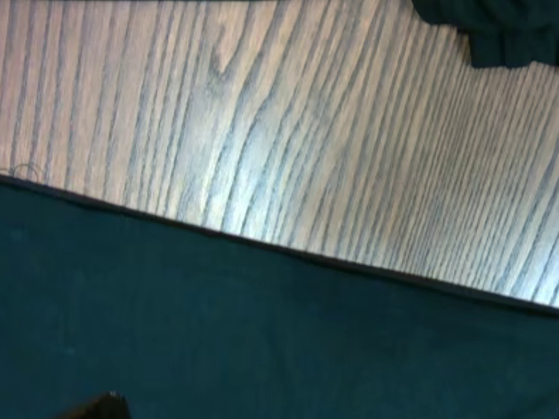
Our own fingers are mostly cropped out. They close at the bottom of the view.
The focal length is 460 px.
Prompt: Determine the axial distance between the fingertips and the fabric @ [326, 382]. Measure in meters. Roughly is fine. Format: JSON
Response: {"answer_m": 0.12}

